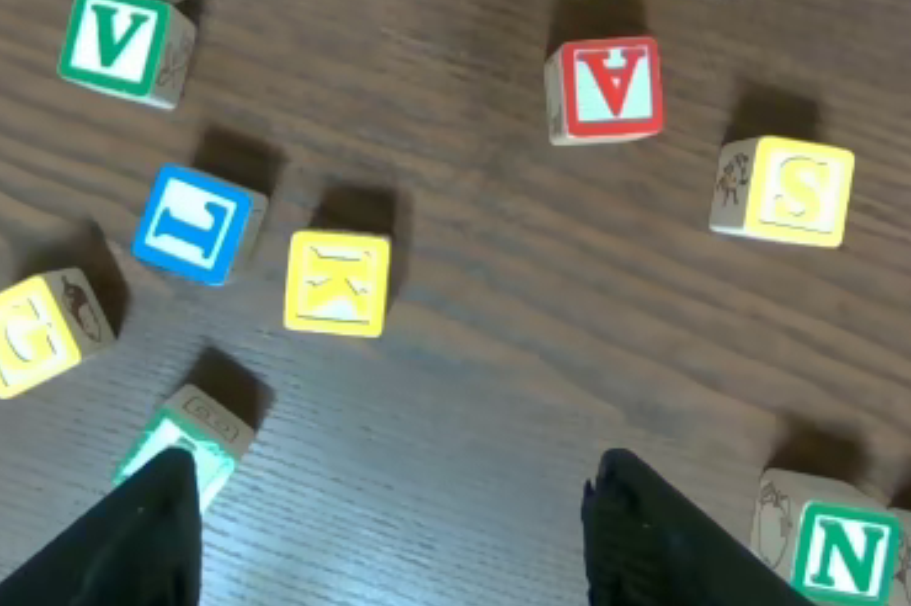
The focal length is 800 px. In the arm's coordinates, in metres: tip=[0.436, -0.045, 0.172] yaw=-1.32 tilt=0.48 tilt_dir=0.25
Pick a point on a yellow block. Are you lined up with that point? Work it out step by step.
Yellow block: at (336, 299)
Spot straight below the gripper: (385, 334)
Gap right in the picture ≈ -0.015 m
Gap up in the picture ≈ 0.010 m
Picture right, in the arm's axes = (cos(yaw), sin(yaw)) = (cos(-1.32), sin(-1.32)) = (0.248, -0.969)
Picture up, in the arm's axes = (-sin(yaw), cos(yaw)) = (0.969, 0.248)
Move = gap right × picture right + gap up × picture up = -0.015 × (0.248, -0.969) + 0.010 × (0.969, 0.248) = (0.006, 0.017) m
Goal = tip + move = (0.436, -0.045) + (0.006, 0.017) = (0.442, -0.028) m
Distance to move = √(0.006² + 0.017²) = 0.018 m
Lined up (within 0.02 m)? 0.018 < 0.02, so yes
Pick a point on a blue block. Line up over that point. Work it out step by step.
Blue block: at (198, 208)
Spot straight below the gripper: (385, 334)
Gap right in the picture ≈ -0.058 m
Gap up in the picture ≈ 0.037 m
Picture right, in the arm's axes = (cos(yaw), sin(yaw)) = (cos(-1.32), sin(-1.32)) = (0.248, -0.969)
Picture up, in the arm's axes = (-sin(yaw), cos(yaw)) = (0.969, 0.248)
Move = gap right × picture right + gap up × picture up = -0.058 × (0.248, -0.969) + 0.037 × (0.969, 0.248) = (0.021, 0.065) m
Goal = tip + move = (0.436, -0.045) + (0.021, 0.065) = (0.457, 0.020) m
Distance to move = √(0.021² + 0.065²) = 0.068 m
Lined up before the move (within 0.02 m)? 0.068 ≥ 0.02, so no
